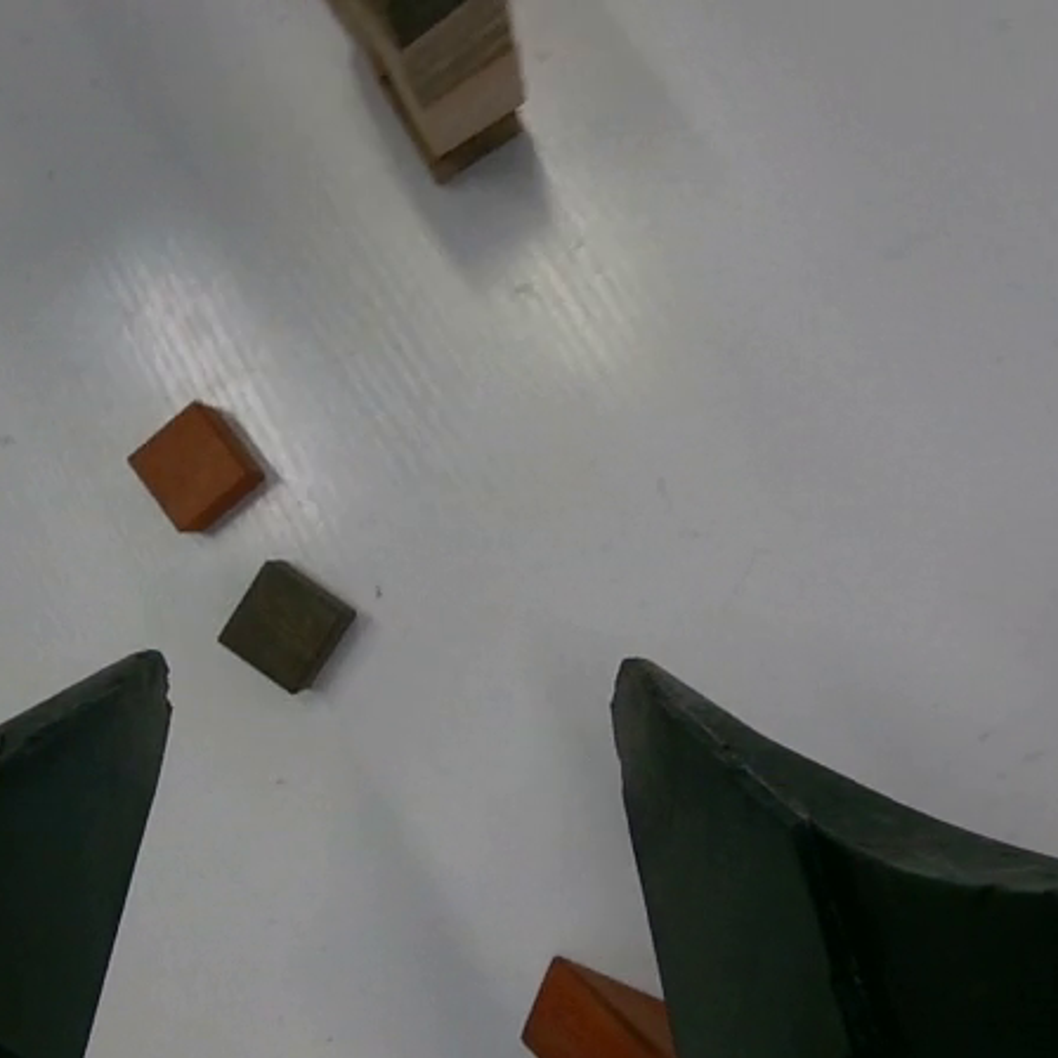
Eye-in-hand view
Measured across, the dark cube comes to 3.2 centimetres.
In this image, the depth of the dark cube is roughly 27.8 centimetres.
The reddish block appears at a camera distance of 25.8 centimetres.
